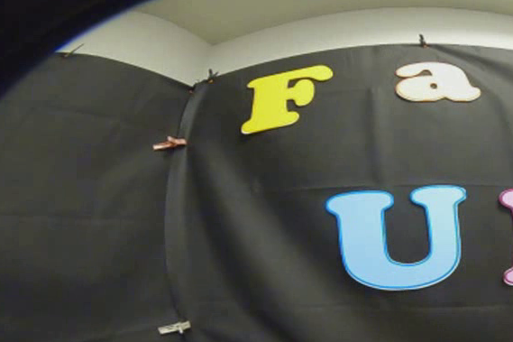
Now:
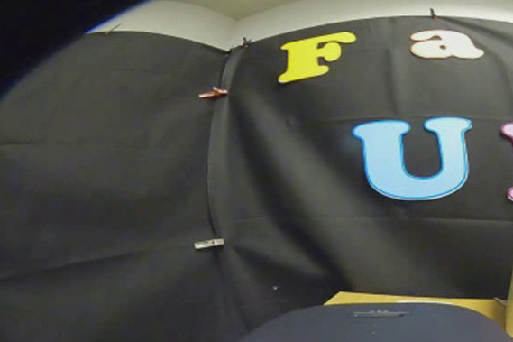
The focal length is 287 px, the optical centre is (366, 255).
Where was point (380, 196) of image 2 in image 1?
[360, 285]
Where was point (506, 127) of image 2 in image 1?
[505, 195]
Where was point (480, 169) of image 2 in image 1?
[472, 245]
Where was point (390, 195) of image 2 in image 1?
[372, 285]
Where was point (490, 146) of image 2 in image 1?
[486, 218]
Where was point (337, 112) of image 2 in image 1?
[308, 178]
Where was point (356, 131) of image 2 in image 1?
[331, 204]
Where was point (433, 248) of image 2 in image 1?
[420, 337]
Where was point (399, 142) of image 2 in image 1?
[381, 219]
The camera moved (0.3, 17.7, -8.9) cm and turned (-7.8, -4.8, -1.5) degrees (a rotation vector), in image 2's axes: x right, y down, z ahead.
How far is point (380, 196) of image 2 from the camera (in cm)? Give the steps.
In image 1: (360, 285)
Lens distortion: too large to triangulate
Depth by eye: about 82.5 cm
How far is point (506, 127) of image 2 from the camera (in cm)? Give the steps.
In image 1: (505, 195)
Lens distortion: too large to triangulate
Depth by eye: about 66.6 cm
